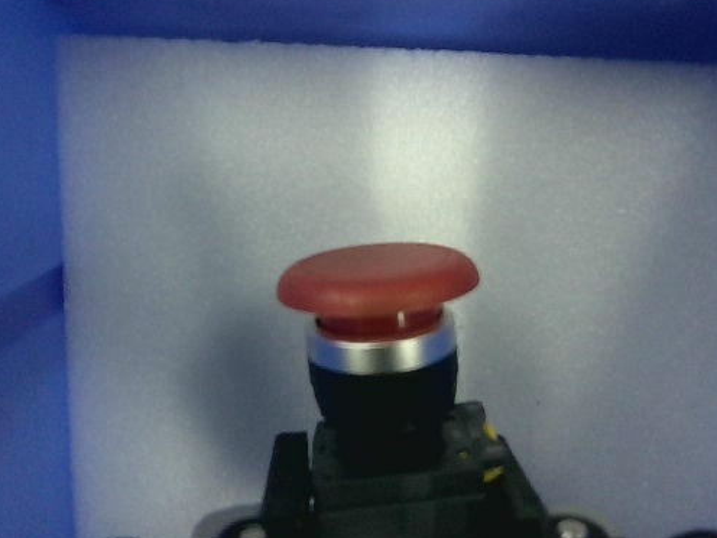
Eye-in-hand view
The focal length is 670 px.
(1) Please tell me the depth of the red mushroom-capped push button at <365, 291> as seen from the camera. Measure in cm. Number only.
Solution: 13.2
